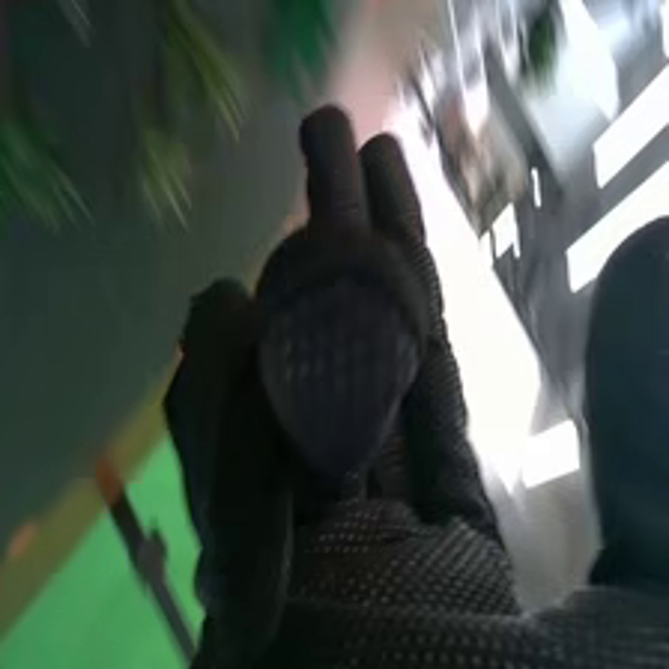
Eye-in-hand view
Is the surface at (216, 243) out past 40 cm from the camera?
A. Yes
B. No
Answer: B.
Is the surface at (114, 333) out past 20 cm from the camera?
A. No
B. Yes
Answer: B.
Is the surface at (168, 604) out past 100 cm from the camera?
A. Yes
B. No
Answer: B.
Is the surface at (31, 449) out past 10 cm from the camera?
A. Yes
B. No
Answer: A.
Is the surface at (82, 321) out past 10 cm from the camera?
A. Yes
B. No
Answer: A.
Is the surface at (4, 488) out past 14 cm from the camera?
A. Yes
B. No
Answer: A.
